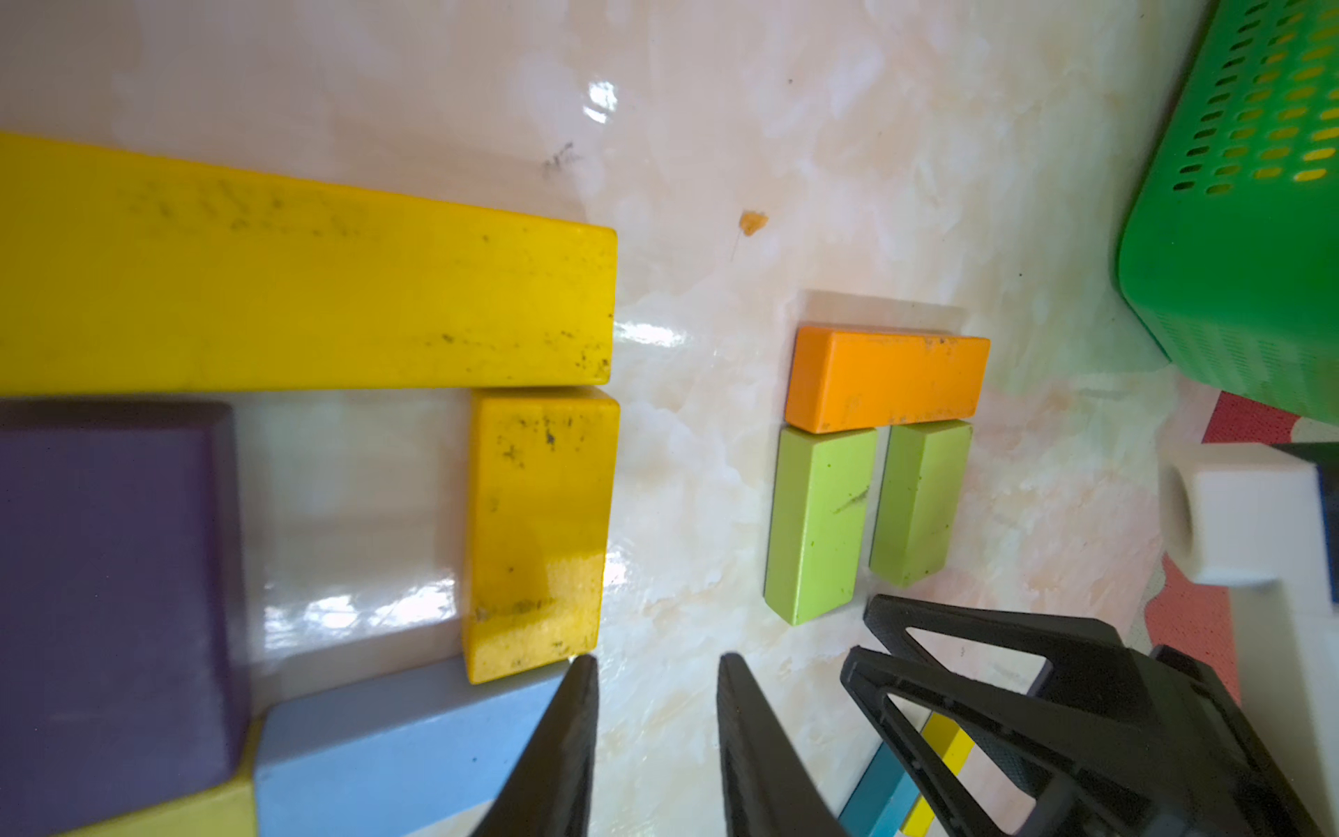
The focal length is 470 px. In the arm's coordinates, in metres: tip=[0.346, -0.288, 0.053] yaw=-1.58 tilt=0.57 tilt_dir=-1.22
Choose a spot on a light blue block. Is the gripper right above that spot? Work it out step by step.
Light blue block: at (391, 746)
Spot straight below the gripper: (614, 608)
Gap right in the image ≈ -0.050 m
Gap up in the image ≈ -0.012 m
Image right, in the arm's axes = (cos(yaw), sin(yaw)) = (cos(-1.58), sin(-1.58)) = (-0.009, -1.000)
Image up, in the arm's axes = (-sin(yaw), cos(yaw)) = (1.000, -0.009)
Move = gap right * image right + gap up * image up = -0.050 * (-0.009, -1.000) + (-0.012) * (1.000, -0.009) = (-0.012, 0.050) m
Goal = tip + move = (0.346, -0.288) + (-0.012, 0.050) = (0.334, -0.238) m
Distance to move = sqrt((-0.012)^2 + 0.050^2) = 0.051 m
Lined up (within 0.02 m)? 0.051 >= 0.02, so no
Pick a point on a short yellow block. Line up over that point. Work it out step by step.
Short yellow block: at (538, 537)
Spot straight below the gripper: (614, 608)
Gap right in the image ≈ -0.017 m
Gap up in the image ≈ 0.023 m
Image right, in the arm's axes = (cos(yaw), sin(yaw)) = (cos(-1.58), sin(-1.58)) = (-0.009, -1.000)
Image up, in the arm's axes = (-sin(yaw), cos(yaw)) = (1.000, -0.009)
Move = gap right * image right + gap up * image up = -0.017 * (-0.009, -1.000) + 0.023 * (1.000, -0.009) = (0.023, 0.017) m
Goal = tip + move = (0.346, -0.288) + (0.023, 0.017) = (0.369, -0.271) m
Distance to move = sqrt(0.023^2 + 0.017^2) = 0.029 m
Lined up already (within 0.02 m)? 0.029 >= 0.02, so no
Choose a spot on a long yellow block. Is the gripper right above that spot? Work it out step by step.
Long yellow block: at (305, 291)
Spot straight below the gripper: (614, 608)
Gap right in the image ≈ -0.049 m
Gap up in the image ≈ 0.072 m
Image right, in the arm's axes = (cos(yaw), sin(yaw)) = (cos(-1.58), sin(-1.58)) = (-0.009, -1.000)
Image up, in the arm's axes = (-sin(yaw), cos(yaw)) = (1.000, -0.009)
Move = gap right * image right + gap up * image up = -0.049 * (-0.009, -1.000) + 0.072 * (1.000, -0.009) = (0.072, 0.048) m
Goal = tip + move = (0.346, -0.288) + (0.072, 0.048) = (0.418, -0.240) m
Distance to move = sqrt(0.072^2 + 0.048^2) = 0.087 m
Lined up (within 0.02 m)? 0.087 >= 0.02, so no
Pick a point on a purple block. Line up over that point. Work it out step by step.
Purple block: at (110, 566)
Spot straight below the gripper: (614, 608)
Gap right in the image ≈ -0.077 m
Gap up in the image ≈ 0.036 m
Image right, in the arm's axes = (cos(yaw), sin(yaw)) = (cos(-1.58), sin(-1.58)) = (-0.009, -1.000)
Image up, in the arm's axes = (-sin(yaw), cos(yaw)) = (1.000, -0.009)
Move = gap right * image right + gap up * image up = -0.077 * (-0.009, -1.000) + 0.036 * (1.000, -0.009) = (0.037, 0.077) m
Goal = tip + move = (0.346, -0.288) + (0.037, 0.077) = (0.383, -0.211) m
Distance to move = sqrt(0.037^2 + 0.077^2) = 0.085 m
Lined up already (within 0.02 m)? 0.085 >= 0.02, so no
